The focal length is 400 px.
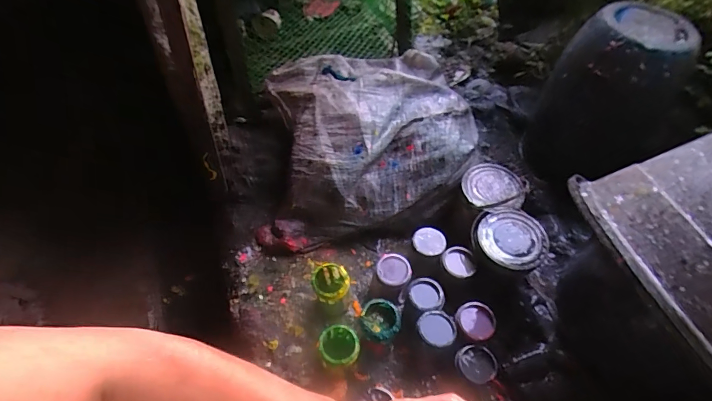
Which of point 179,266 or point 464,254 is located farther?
point 179,266

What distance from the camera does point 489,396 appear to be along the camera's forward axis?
3.329ft

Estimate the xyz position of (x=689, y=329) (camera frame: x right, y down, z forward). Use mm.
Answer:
(486, 188, 589)

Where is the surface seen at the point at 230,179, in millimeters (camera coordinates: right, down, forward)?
(-425, -72, 1366)

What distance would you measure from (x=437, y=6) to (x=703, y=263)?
180.3 centimetres

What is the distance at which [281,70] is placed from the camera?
1359 millimetres

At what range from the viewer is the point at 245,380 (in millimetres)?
388

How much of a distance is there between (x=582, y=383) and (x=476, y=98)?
1.116m

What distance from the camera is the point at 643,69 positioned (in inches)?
41.32

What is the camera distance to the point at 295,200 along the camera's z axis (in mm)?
1263

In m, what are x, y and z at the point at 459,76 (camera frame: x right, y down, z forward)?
(0.476, -0.570, 1.855)

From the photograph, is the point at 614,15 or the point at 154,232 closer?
the point at 614,15

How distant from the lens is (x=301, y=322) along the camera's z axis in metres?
1.140

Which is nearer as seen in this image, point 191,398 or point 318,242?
point 191,398

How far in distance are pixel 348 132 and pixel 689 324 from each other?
906mm

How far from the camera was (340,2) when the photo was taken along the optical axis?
1.896 m

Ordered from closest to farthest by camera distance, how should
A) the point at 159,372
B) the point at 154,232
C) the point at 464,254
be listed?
1. the point at 159,372
2. the point at 464,254
3. the point at 154,232

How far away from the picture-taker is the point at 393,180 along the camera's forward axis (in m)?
1.202

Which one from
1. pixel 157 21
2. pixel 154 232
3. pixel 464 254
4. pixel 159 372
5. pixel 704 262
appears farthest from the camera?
pixel 154 232

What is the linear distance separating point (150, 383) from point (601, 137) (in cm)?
137.5

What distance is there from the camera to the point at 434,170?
3.873 feet

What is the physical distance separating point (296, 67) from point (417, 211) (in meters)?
0.623

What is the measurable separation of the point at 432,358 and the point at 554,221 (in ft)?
1.994
